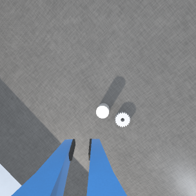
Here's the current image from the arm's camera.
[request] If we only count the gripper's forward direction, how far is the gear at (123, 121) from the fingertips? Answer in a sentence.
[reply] The remaining forward travel before the fingers are even with the gear at (123, 121) is 4.8 in.
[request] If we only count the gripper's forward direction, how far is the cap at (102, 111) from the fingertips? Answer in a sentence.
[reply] The remaining forward travel before the fingers are even with the cap at (102, 111) is 4.5 in.
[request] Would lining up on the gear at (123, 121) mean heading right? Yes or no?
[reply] Yes
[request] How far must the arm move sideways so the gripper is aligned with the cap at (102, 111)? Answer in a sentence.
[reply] The side-to-side move that centers the gripper on the cap at (102, 111) is 0.9 in to the right.
